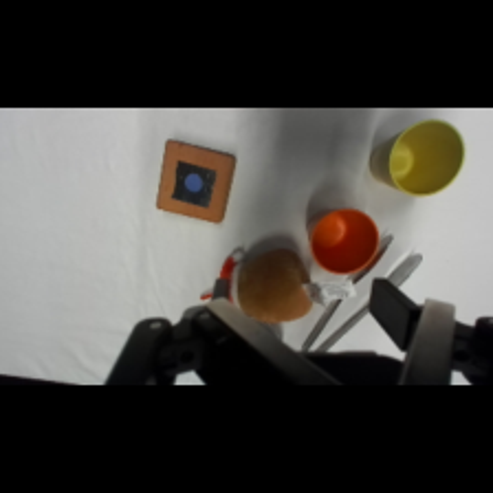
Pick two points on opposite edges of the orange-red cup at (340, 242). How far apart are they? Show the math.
Actual span ≈ 9.1 cm
Opposite edges: (311, 242), (377, 242)
Span in pixels = 377 - 311 = 66 px
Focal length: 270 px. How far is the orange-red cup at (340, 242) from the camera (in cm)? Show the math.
Distance = focal length · actual span / span in pixels = 270 · 9.1 / 66 = 37.2 cm
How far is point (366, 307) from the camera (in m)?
0.415
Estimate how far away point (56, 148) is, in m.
0.369
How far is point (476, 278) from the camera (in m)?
0.404
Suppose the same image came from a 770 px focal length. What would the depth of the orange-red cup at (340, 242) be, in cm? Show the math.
Distance = focal length · actual span / span in pixels = 770 · 9.1 / 66 = 106.2 cm
